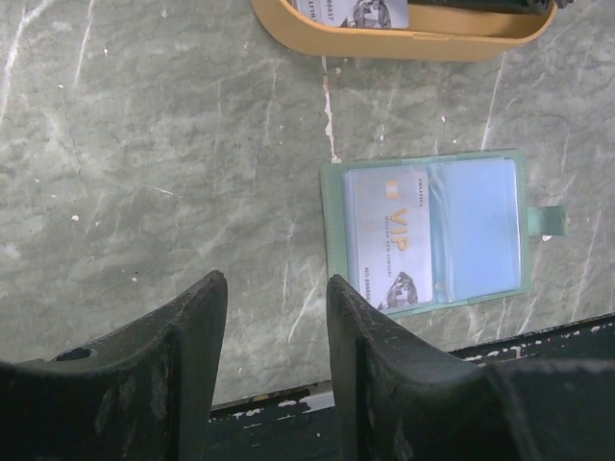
**From this vantage point, how far off is the spot at pixel (x=465, y=169)?**
277 mm

**I'd like to know how much farther the spot at pixel (x=8, y=116) is than the spot at pixel (x=94, y=365) from where the camera is.**
134 mm

**What distance is the spot at pixel (x=558, y=148) from the camera at?**
322 mm

